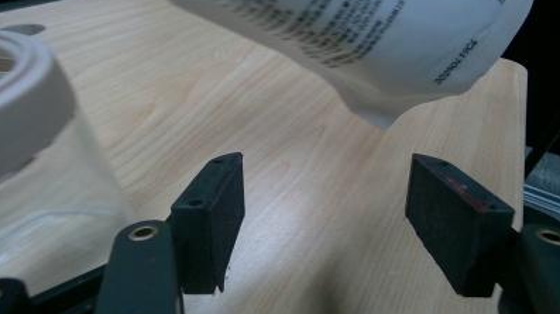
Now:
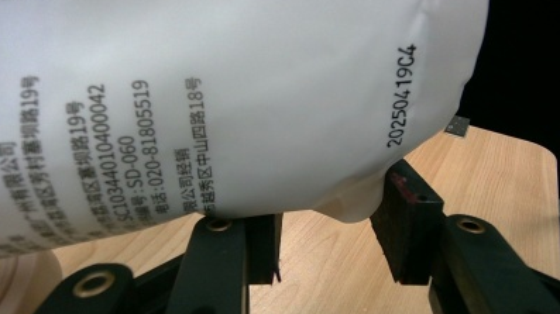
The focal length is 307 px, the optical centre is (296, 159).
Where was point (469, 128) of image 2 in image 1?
hidden
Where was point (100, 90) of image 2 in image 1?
out of view
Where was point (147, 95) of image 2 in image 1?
out of view
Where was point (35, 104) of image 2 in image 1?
out of view
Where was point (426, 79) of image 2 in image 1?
moved
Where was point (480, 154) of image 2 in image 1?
hidden
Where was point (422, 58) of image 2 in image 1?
moved
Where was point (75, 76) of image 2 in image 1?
out of view
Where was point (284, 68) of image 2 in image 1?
out of view
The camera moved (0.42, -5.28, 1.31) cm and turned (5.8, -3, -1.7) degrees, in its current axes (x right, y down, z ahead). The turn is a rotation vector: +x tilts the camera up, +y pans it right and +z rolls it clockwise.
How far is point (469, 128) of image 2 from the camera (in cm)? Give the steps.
Match in image 1: hidden, so can't triangulate
Depth ≈ 34.3 cm
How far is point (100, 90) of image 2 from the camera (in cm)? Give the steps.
Match in image 1: out of view, so can't triangulate
Depth ≈ 5.0 cm
